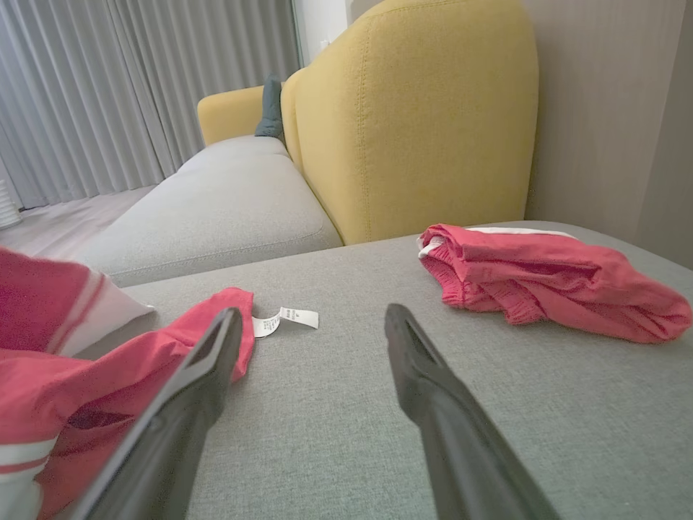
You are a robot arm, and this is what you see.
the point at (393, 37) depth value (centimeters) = 52.1
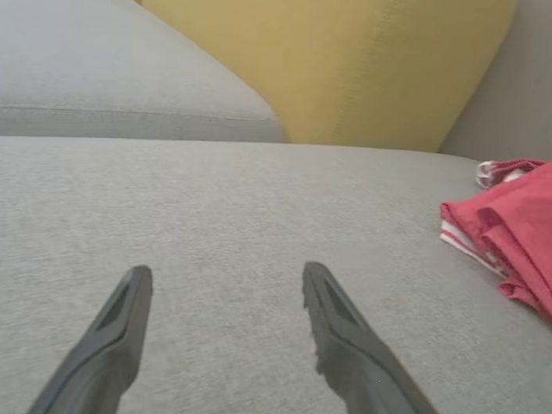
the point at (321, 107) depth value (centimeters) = 65.9
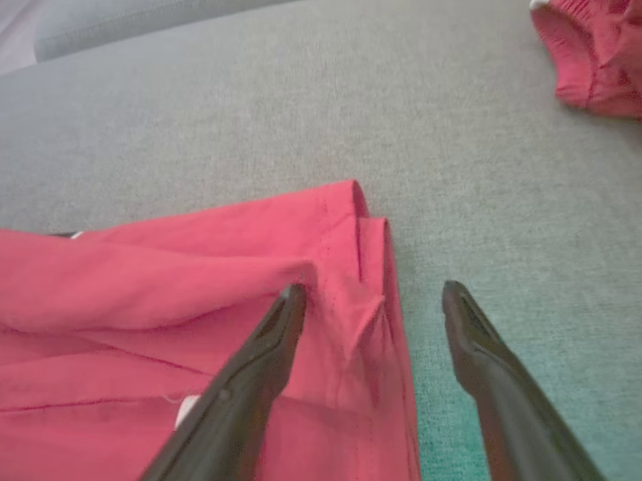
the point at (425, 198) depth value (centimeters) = 15.9
